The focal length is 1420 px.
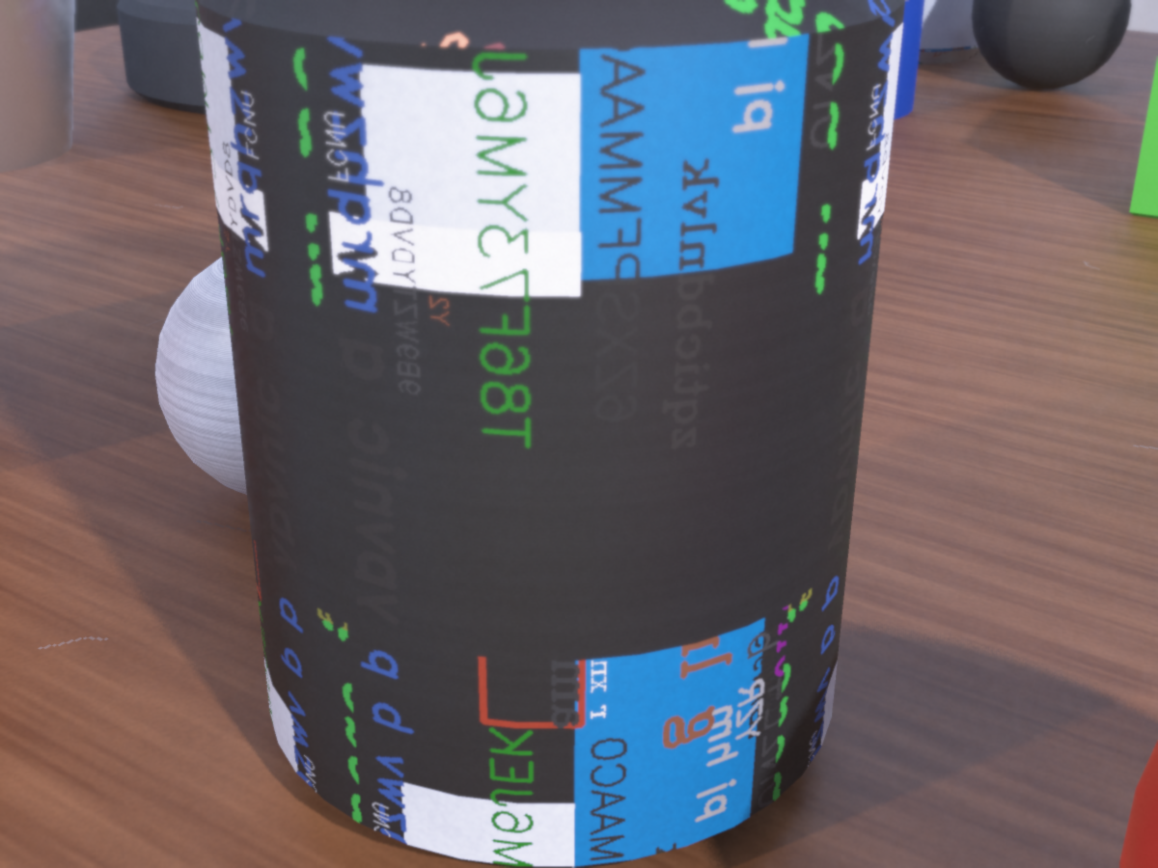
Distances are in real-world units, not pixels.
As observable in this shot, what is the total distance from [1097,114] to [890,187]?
0.13 metres

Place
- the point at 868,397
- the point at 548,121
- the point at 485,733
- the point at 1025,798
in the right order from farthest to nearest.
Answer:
the point at 868,397, the point at 1025,798, the point at 485,733, the point at 548,121

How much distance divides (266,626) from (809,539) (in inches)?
2.46

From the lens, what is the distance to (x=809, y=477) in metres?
0.14

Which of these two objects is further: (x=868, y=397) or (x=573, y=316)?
(x=868, y=397)

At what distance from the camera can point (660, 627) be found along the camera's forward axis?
0.14 meters

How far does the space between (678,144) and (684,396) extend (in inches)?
0.93

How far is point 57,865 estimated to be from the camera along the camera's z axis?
160mm

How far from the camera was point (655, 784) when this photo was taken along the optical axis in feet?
0.49

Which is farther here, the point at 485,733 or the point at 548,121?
the point at 485,733

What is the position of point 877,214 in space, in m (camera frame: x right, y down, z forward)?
(0.030, -0.022, 0.144)

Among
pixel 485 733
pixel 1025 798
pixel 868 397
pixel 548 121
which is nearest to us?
pixel 548 121

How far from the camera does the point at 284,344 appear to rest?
13.7 centimetres

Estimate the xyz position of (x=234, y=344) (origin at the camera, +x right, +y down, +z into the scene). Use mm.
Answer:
(-36, -9, 150)

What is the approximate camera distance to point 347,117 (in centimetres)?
12.2

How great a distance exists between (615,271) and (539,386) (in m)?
0.01

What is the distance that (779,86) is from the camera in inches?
4.81

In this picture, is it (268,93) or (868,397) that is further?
(868,397)

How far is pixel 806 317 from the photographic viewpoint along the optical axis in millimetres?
135

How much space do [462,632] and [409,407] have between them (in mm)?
24

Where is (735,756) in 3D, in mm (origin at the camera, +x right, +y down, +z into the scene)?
(17, 35, 153)

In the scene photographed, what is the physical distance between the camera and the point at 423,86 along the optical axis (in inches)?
4.63
